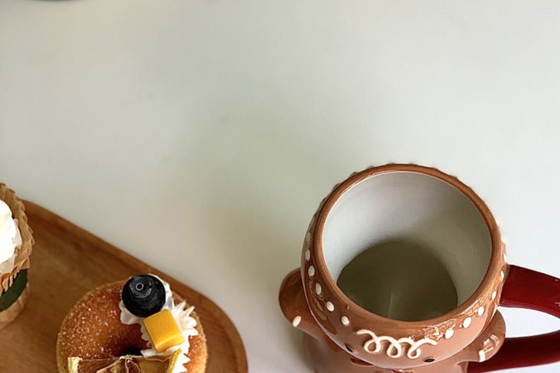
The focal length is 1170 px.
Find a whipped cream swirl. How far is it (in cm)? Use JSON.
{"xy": [182, 324], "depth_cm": 57.5}
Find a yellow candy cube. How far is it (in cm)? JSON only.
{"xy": [163, 330], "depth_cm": 55.6}
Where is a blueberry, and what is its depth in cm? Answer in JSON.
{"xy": [144, 295], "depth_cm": 56.0}
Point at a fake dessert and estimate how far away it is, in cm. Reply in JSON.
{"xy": [131, 353], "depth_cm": 56.9}
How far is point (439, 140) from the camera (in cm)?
66.6
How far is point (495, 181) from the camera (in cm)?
65.8
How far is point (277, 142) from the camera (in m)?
0.66
